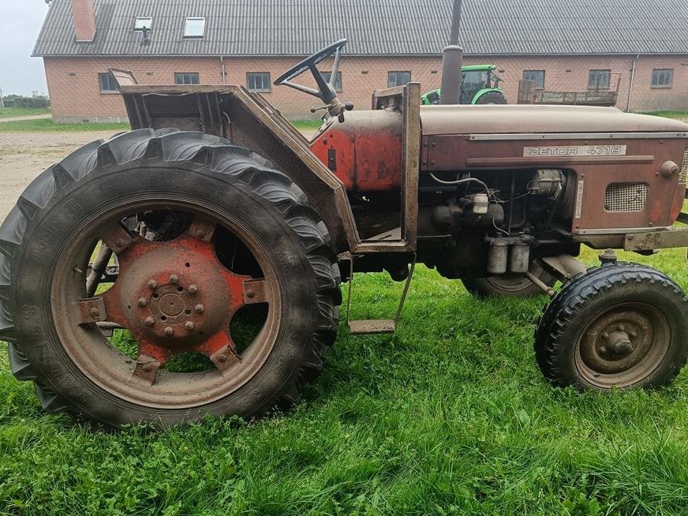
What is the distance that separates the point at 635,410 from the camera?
2763 mm

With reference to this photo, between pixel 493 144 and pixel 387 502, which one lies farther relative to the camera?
pixel 493 144

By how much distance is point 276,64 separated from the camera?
2433cm

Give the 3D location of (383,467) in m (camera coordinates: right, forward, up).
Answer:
(0.17, 2.35, -0.88)

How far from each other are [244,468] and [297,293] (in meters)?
0.77

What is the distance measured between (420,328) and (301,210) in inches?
69.5

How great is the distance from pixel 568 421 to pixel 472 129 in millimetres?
1601

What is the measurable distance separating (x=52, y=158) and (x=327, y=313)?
14.2 metres

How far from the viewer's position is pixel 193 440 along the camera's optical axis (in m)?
2.50

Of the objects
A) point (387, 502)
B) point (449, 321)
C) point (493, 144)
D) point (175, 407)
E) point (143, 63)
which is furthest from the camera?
point (143, 63)

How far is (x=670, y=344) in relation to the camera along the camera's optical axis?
2978 mm

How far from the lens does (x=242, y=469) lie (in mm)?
2343

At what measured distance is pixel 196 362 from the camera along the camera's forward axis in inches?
132

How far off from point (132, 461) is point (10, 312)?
83cm

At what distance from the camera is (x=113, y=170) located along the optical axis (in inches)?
95.2

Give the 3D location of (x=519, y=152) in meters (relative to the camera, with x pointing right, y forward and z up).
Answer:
(0.98, 3.10, 0.59)

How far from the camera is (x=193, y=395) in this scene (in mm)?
2653

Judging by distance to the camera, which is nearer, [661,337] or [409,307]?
[661,337]

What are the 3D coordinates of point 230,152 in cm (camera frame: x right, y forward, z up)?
(-51, 255, 47)

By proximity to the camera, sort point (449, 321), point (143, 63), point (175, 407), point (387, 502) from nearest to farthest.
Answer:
point (387, 502) → point (175, 407) → point (449, 321) → point (143, 63)

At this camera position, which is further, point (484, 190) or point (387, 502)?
point (484, 190)

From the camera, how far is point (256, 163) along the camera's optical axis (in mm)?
2560

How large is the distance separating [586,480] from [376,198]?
1851 millimetres
